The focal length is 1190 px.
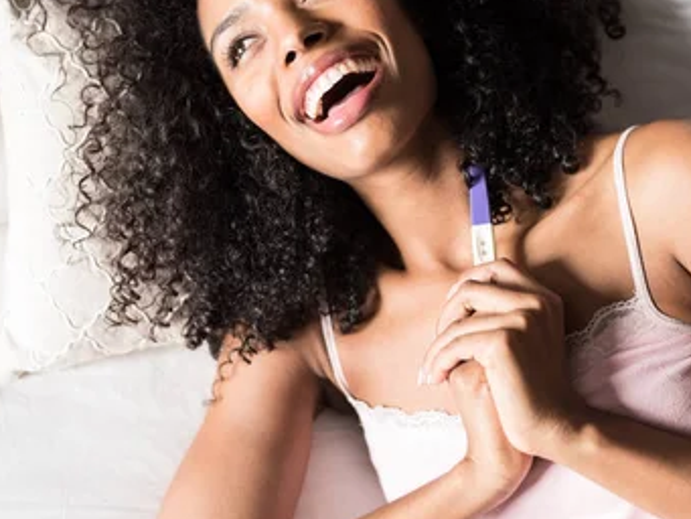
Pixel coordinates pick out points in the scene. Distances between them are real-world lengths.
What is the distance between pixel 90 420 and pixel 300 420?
0.86ft

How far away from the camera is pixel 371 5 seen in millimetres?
1113

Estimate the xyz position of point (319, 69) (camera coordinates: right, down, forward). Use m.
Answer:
(-0.02, -0.17, 1.06)

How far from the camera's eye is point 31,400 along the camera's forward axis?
1.41 meters

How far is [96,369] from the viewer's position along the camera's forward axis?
1441mm

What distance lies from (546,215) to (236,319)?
14.0 inches

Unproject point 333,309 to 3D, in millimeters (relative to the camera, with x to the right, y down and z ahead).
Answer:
(-13, 53, 1276)

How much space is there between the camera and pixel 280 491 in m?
1.24

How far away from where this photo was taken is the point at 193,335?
133 cm

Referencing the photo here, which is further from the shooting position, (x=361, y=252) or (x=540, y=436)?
(x=361, y=252)

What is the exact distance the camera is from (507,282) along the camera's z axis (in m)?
1.07

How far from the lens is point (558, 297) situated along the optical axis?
3.62 ft

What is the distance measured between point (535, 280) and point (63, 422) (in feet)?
1.93

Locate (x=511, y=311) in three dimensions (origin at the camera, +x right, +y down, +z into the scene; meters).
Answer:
(0.15, 0.05, 1.05)

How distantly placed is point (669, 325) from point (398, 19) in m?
0.39

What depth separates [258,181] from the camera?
129 centimetres

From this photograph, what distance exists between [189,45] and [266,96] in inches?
7.3

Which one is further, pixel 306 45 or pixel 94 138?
pixel 94 138

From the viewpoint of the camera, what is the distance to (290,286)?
1268mm

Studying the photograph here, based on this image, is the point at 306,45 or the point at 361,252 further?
the point at 361,252

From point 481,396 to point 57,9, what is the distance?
0.65m
